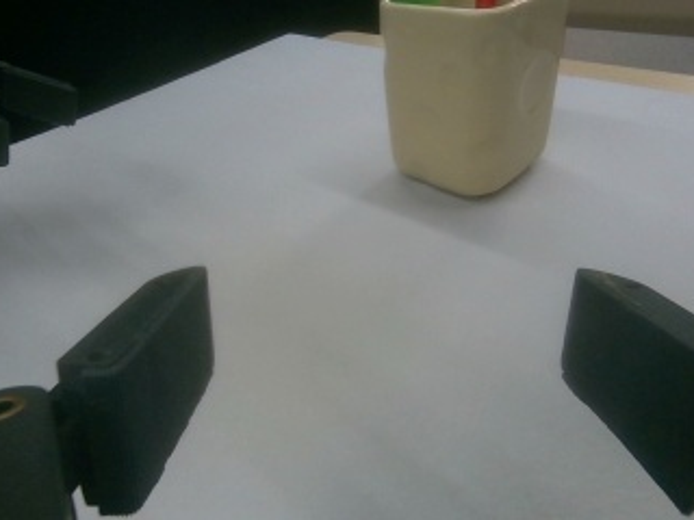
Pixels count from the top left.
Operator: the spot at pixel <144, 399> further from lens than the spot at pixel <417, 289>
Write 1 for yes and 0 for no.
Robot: 0
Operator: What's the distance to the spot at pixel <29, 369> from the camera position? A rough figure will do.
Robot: Roughly 9 inches from the viewpoint.
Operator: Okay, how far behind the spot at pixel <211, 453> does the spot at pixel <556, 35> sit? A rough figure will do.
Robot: About 3 inches.
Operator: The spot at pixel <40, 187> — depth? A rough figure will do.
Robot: I'd say 15 inches.
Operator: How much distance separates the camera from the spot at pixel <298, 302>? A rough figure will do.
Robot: The spot at pixel <298, 302> sits about 10 inches away.
